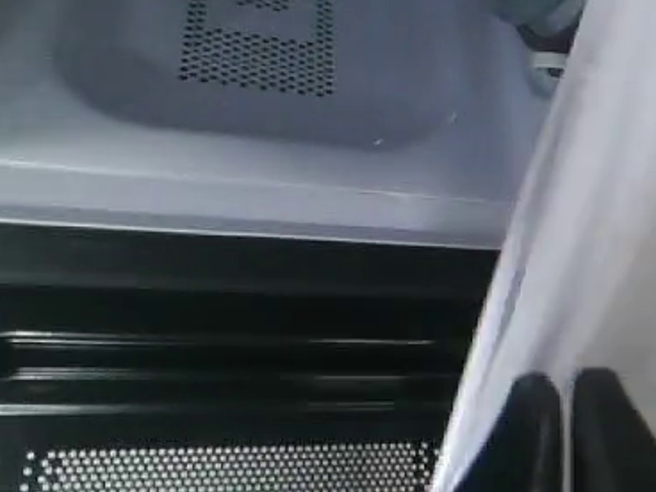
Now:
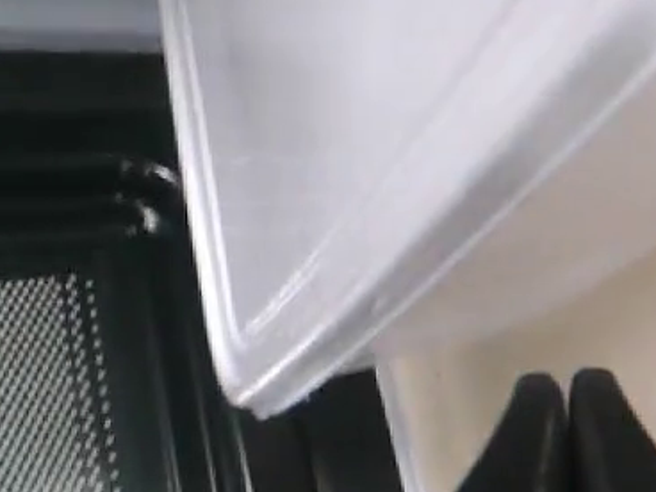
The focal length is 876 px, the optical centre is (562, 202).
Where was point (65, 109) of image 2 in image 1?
[429, 295]
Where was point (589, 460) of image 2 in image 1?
on the gripper
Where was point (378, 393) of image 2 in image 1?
out of view
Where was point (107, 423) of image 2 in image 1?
out of view
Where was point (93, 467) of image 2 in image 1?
out of view
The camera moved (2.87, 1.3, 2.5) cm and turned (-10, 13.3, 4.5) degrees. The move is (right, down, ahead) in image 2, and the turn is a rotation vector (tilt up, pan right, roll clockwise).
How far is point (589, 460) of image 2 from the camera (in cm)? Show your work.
Match in image 1: it moves with the camera, so can't triangulate
Estimated depth ~ 9.2 cm
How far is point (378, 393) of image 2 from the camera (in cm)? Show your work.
Match in image 1: out of view, so can't triangulate
Estimated depth ~ 24.4 cm
